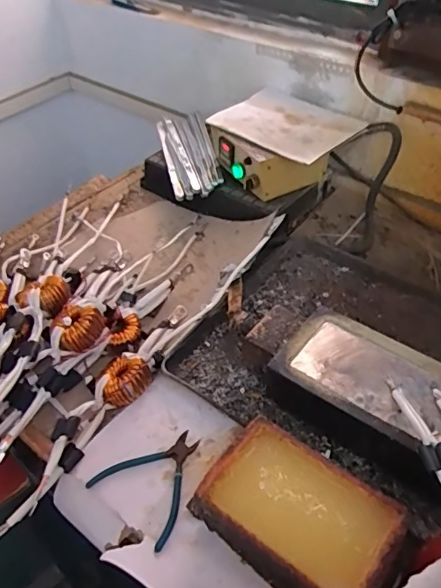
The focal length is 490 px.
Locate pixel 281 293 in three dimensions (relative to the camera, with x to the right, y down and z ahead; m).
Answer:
(0.103, 0.002, 0.851)

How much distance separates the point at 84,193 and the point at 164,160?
190mm

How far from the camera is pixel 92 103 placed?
4.653 feet

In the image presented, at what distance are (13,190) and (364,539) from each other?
56.21 inches

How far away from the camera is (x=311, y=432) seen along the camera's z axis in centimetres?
65.6

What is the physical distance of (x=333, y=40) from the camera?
3.408 ft

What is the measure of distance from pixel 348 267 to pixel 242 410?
14.27 inches

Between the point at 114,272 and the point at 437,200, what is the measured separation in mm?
655

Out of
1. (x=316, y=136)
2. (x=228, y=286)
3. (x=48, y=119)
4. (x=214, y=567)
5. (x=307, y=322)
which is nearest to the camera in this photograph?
(x=214, y=567)

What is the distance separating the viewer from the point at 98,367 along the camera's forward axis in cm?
77.0

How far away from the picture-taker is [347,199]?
3.549 ft

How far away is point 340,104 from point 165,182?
1.268ft

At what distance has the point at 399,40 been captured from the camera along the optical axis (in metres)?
0.896

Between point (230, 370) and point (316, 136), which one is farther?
point (316, 136)

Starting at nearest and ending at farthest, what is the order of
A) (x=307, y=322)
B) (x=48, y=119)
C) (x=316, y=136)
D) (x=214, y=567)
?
(x=214, y=567)
(x=307, y=322)
(x=316, y=136)
(x=48, y=119)

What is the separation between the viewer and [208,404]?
684 mm

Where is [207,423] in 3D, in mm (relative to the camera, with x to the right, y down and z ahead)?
(-18, 179, 663)

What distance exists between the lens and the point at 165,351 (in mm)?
736

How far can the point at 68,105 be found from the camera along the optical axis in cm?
141.7

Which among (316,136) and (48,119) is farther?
(48,119)

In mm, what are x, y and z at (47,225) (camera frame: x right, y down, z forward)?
(-357, -139, 1010)

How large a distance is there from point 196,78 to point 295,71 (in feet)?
0.971
